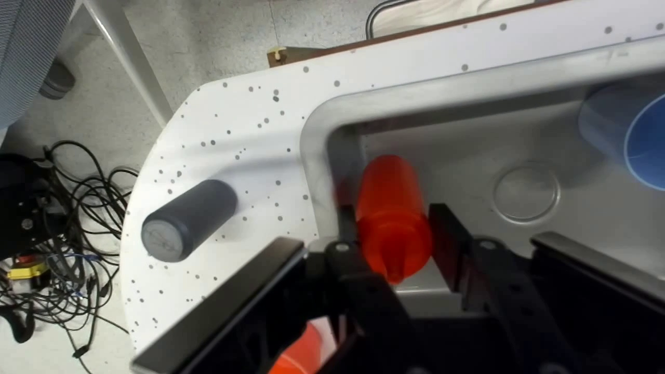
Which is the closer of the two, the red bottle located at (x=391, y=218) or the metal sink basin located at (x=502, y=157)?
red bottle
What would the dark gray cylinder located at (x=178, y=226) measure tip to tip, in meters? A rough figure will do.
0.06
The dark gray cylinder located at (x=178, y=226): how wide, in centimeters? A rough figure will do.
3
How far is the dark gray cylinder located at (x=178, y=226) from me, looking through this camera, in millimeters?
179
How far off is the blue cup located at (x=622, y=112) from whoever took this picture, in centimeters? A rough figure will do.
19
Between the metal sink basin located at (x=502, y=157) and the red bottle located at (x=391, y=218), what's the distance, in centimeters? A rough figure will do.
13
